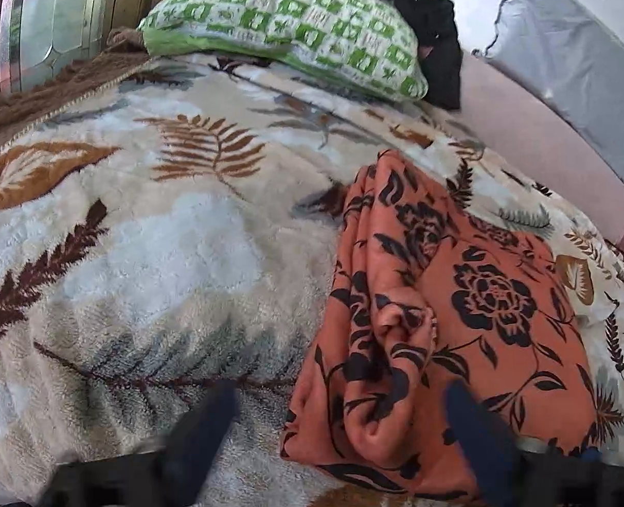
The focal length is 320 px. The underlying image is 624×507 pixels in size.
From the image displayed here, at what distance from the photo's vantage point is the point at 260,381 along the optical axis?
0.496 feet

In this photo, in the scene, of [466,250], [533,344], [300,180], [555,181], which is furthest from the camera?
[555,181]

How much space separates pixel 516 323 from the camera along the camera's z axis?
177 millimetres

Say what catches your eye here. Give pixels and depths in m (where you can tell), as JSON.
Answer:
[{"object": "grey pillow", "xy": [576, 62]}, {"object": "black garment", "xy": [411, 0]}, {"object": "leaf-patterned blanket", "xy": [134, 263], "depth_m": 0.173}, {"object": "green-and-white pillow", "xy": [298, 31], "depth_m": 0.406}, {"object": "pink sofa", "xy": [545, 150], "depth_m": 0.544}]

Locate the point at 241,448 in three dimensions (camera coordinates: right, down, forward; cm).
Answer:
(-3.5, 9.0, 12.6)

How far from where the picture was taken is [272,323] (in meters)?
0.176

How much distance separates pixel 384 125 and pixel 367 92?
134mm

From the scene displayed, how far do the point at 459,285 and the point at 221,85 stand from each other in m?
0.417

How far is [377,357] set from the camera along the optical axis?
13.6cm

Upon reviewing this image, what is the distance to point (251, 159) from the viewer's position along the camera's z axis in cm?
28.7

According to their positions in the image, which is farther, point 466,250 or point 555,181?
point 555,181

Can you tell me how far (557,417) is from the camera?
13.2cm

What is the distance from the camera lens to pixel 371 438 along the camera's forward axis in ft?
0.353

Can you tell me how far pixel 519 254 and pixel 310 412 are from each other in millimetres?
252

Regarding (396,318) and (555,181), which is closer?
(396,318)

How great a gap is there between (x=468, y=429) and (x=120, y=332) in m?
0.166

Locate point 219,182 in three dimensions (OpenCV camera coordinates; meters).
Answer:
(-0.071, -0.056, 0.231)

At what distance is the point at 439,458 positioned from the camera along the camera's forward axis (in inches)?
4.31
